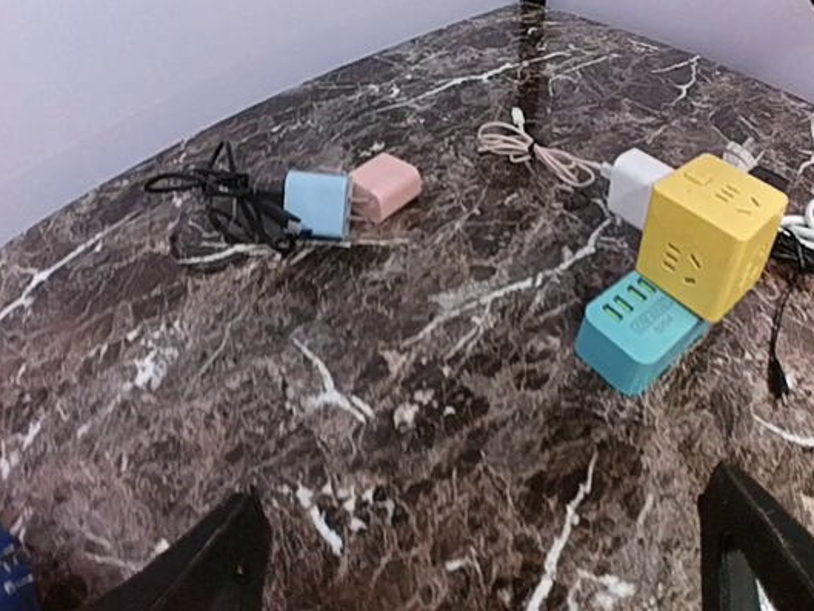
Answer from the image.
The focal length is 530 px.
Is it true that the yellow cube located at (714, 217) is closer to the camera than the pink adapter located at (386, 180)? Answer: yes
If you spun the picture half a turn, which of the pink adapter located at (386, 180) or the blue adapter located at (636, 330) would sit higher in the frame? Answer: the blue adapter
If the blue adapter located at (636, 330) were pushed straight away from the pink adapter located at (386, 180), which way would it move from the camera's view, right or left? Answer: right
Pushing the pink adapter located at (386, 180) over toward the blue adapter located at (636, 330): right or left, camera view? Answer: right
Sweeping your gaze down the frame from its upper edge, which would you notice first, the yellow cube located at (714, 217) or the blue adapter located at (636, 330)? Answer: the yellow cube
